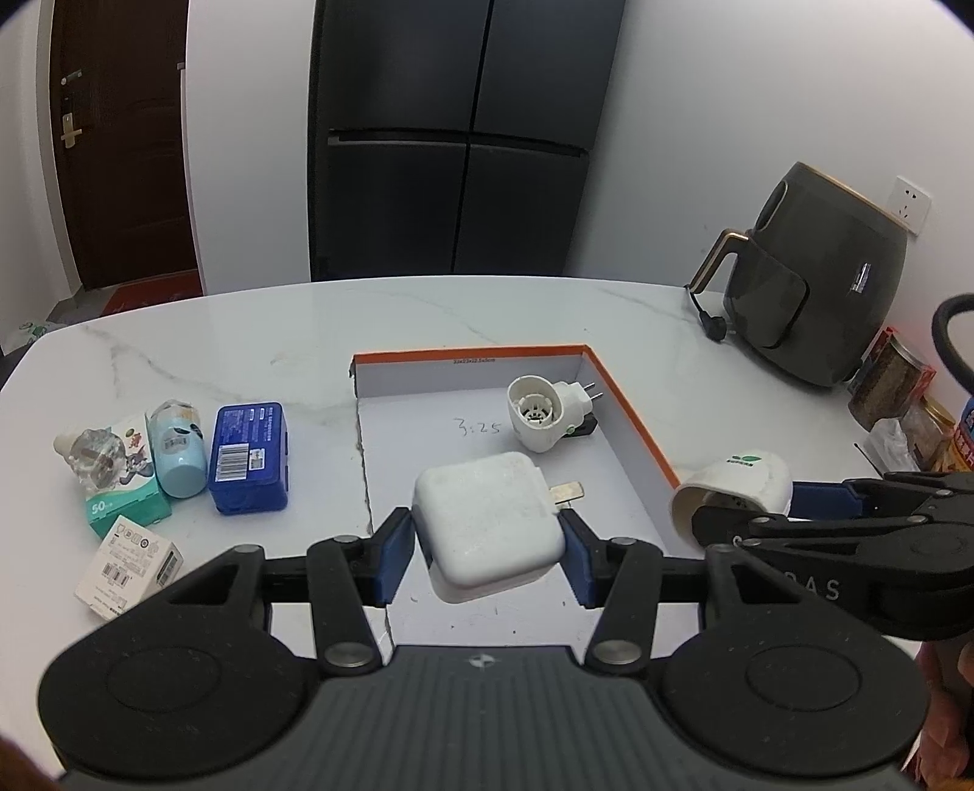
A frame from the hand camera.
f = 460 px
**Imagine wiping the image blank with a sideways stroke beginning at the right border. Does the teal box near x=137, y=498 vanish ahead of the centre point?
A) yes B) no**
B) no

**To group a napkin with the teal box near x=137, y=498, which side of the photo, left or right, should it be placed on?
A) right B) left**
B) left

